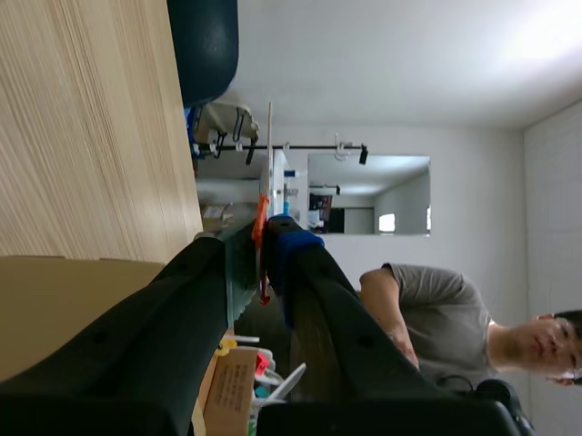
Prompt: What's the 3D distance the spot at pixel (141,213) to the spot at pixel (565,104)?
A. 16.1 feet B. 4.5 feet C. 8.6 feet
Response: C.

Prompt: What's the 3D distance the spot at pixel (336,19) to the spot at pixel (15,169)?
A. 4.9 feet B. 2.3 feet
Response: A.

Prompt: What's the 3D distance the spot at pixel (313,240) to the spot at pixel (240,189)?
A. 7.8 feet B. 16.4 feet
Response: A.

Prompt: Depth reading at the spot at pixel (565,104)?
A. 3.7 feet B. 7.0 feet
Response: B.

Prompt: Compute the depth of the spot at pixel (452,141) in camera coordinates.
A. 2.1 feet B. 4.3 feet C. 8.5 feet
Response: C.

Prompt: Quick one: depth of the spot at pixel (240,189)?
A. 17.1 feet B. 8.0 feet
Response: B.

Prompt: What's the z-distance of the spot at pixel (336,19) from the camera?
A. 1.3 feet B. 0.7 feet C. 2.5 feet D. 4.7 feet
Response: D.

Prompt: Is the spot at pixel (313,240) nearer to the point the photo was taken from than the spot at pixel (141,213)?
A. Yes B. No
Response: A.

